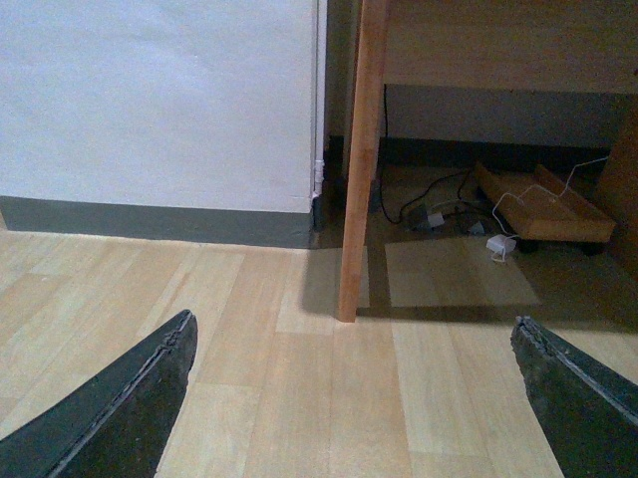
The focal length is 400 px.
> Check: point (366, 189) nearer than 27 cm to camera?
(a) No
(b) Yes
(a) No
> Need to know the nearer one: point (364, 407) or point (533, 218).
(a) point (533, 218)
(b) point (364, 407)
(b) point (364, 407)
> What is the distance between the camera and point (89, 243)?
(a) 107 cm
(b) 155 cm
(c) 226 cm
(d) 73 cm
(a) 107 cm
> please estimate depth for the wooden floor at (299, 398)
(a) 35 cm
(b) 18 cm
(c) 68 cm
(d) 9 cm
(c) 68 cm
> What depth does the camera see point (178, 435) at?
(a) 61 cm
(b) 42 cm
(a) 61 cm
> Checking: how far is point (428, 396) from my camera right now?
(a) 249 cm
(b) 68 cm
(c) 130 cm
(d) 475 cm
(b) 68 cm
> depth from camera for point (45, 437)
(a) 6 cm
(b) 4 cm
(c) 1 cm
(d) 2 cm
(a) 6 cm
